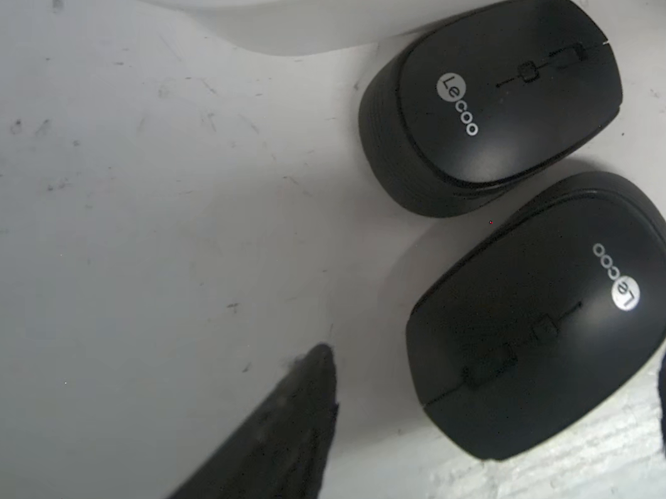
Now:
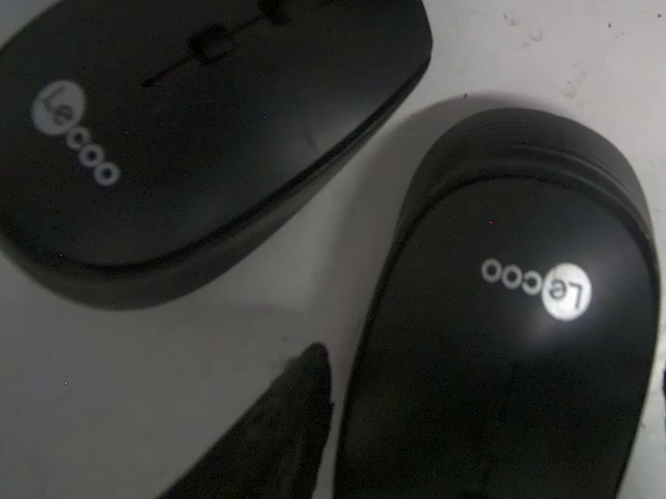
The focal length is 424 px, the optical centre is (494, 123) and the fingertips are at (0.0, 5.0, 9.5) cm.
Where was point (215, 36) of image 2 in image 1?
[529, 67]
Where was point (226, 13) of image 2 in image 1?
[534, 56]
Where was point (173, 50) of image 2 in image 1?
[510, 70]
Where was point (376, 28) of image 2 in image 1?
[599, 83]
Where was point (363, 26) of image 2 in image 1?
[594, 80]
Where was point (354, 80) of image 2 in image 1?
[586, 111]
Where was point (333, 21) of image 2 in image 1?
[580, 74]
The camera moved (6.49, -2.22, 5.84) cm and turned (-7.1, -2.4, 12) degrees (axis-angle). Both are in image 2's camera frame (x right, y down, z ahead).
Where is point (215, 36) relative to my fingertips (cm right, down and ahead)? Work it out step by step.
Match in image 1: (529, 67)
Lens distortion: small
With the camera's turn undone = (529, 67) rotated by (7.1, 2.4, -12) degrees = (530, 4)
Shift in x = 530 - 215 = 315 px
Pixels from centre = 530 - 494 = 36 px
Depth = (focal length * move right - pixels from centre * move ahead) / shift = (424 * 6.49 - 36 * 5.84) / 315 = (2751.76 - 210.24) / 315 = 2541.52 / 315 = 8.1 cm
Right of the camera = (x - centre x) * depth / focal length = (215 - 494) * 8.1 / 424 = -5.3 cm
Down from the camera = (y - centre y) * depth / focal length = (36 - 123) * 8.1 / 424 = -1.7 cm
From the fingertips = (right, down, depth) - fingertips = (-5.3, -1.7, 8.1) - (0.0, 5.0, 9.5) = (-5.3, -6.7, -1.4) cm
Between the fingers? no
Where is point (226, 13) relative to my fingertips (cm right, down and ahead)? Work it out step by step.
Match in image 1: (534, 56)
Lens distortion: small
With the camera's turn undone = (534, 56) rotated by (7.1, 2.4, -12) degrees = (532, -8)
Shift in x = 532 - 226 = 306 px
Pixels from centre = 532 - 494 = 38 px
Depth = (focal length * move right - pixels from centre * move ahead) / shift = (424 * 6.49 - 38 * 5.84) / 306 = (2751.76 - 221.92) / 306 = 2529.84 / 306 = 8.3 cm
Right of the camera = (x - centre x) * depth / focal length = (226 - 494) * 8.3 / 424 = -5.2 cm
Down from the camera = (y - centre y) * depth / focal length = (13 - 123) * 8.3 / 424 = -2.2 cm
From the fingertips = (right, down, depth) - fingertips = (-5.2, -2.2, 8.3) - (0.0, 5.0, 9.5) = (-5.2, -7.2, -1.2) cm
Between the fingers? no
